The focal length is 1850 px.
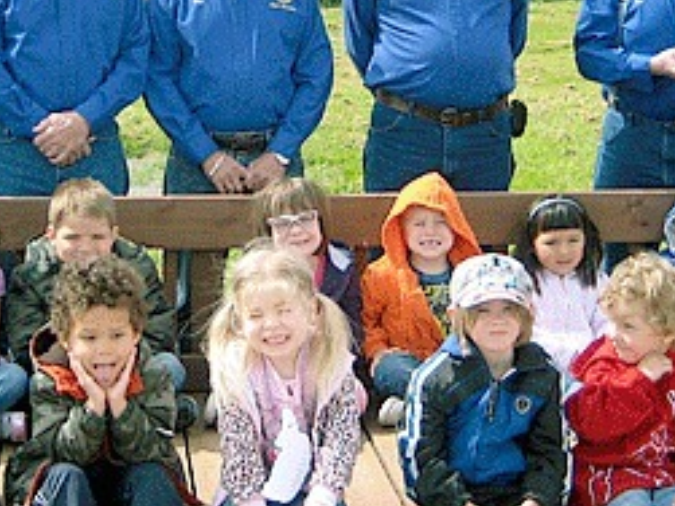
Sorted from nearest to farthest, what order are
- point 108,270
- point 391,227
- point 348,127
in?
point 108,270 → point 391,227 → point 348,127

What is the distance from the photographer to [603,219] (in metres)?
5.93

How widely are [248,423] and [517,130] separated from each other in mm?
2229

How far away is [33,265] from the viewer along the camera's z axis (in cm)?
536

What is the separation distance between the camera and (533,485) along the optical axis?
4737mm

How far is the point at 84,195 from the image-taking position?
17.3 ft

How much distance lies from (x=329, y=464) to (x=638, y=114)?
225cm

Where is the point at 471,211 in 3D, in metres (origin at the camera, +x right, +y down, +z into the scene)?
(0.42, -0.13, 5.81)

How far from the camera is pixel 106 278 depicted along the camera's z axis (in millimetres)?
4628

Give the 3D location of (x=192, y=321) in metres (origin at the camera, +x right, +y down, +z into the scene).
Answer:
(-0.47, 0.22, 5.91)

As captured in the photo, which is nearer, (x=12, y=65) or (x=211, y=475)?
(x=211, y=475)

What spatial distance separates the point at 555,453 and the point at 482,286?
47cm

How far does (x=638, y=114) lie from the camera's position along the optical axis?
636cm

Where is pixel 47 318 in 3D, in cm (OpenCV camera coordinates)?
(-84, 19, 532)

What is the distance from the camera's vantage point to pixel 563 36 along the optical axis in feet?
58.1

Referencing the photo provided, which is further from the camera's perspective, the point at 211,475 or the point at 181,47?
the point at 181,47

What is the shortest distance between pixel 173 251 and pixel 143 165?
5492mm

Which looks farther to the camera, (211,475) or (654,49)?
(654,49)

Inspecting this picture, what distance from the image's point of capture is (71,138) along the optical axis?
19.8ft

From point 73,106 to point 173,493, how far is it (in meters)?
1.90

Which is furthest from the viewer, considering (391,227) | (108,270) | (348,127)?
(348,127)

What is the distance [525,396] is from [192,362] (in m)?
1.45

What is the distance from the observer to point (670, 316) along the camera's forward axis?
489cm
